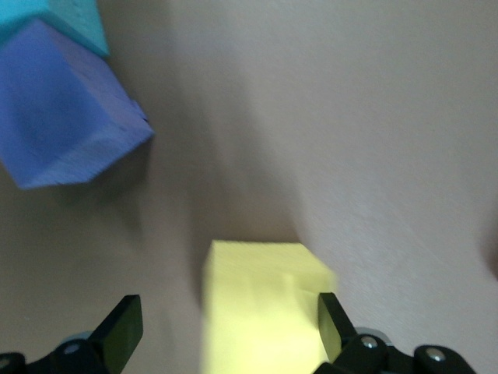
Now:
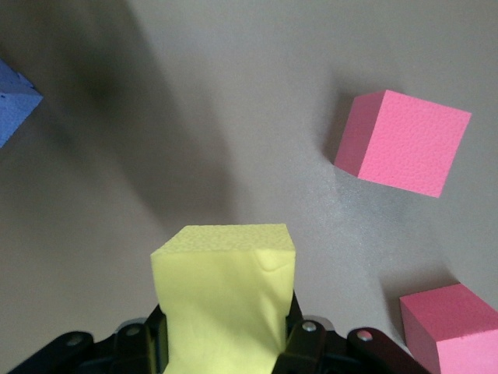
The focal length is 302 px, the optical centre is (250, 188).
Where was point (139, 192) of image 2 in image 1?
hidden
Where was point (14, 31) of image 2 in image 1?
[143, 55]
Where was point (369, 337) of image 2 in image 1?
on the gripper
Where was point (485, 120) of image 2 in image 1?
out of view
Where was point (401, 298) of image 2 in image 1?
out of view
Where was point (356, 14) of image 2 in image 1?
out of view
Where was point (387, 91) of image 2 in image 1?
out of view
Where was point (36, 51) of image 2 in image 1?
[162, 80]
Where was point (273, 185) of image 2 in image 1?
[415, 293]
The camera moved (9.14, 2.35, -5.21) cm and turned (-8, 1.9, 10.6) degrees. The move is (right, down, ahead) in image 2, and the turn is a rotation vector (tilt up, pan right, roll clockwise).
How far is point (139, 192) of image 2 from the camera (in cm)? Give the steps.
Match in image 1: hidden, so can't triangulate
Estimated depth ≈ 26.1 cm
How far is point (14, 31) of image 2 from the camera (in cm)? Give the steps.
Match in image 1: (143, 55)
Lens distortion: small
Without the rotation = (143, 55) rotated by (8, -1.9, -10.6) degrees = (95, 25)
Parallax in x = 95 - 14 = 81 px
Pixels from centre = 95 - 250 = -155 px
Depth = (focal length × move right - pixels from centre × move ahead) / parallax = (302 × 9.14 - (-155) × (-5.21)) / 81 = (2760.28 - 807.55) / 81 = 1952.73 / 81 = 24.1 cm
